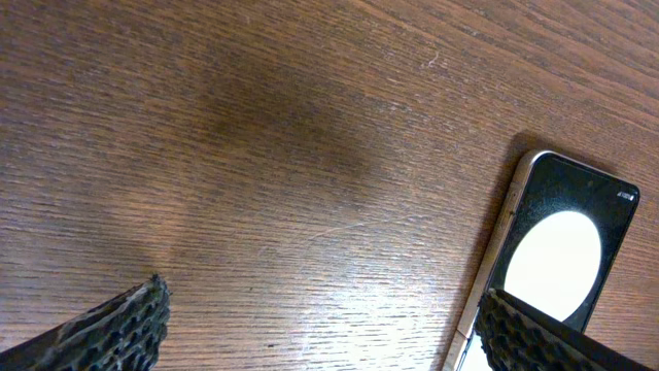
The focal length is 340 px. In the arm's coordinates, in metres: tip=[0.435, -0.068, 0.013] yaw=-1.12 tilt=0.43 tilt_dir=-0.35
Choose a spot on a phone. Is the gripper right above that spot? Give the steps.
Phone: pixel (568, 207)
Spot straight below the gripper: (307, 274)
Error right in the image ~ 0.113 m
Error up in the image ~ 0.018 m
Image right, in the arm's axes = (cos(yaw), sin(yaw)) = (cos(-1.12), sin(-1.12)) = (0.436, -0.900)
Image up, in the arm's axes = (-sin(yaw), cos(yaw)) = (0.900, 0.436)
Move = error right * image right + error up * image up = 0.113 * (0.436, -0.900) + 0.018 * (0.900, 0.436) = (0.065, -0.094) m
New position = tip + move = (0.435, -0.068) + (0.065, -0.094) = (0.500, -0.162) m
Distance to move = sqrt(0.065**2 + (-0.094)**2) = 0.114 m
Lined up (within 0.02 m)? 0.114 >= 0.02, so no
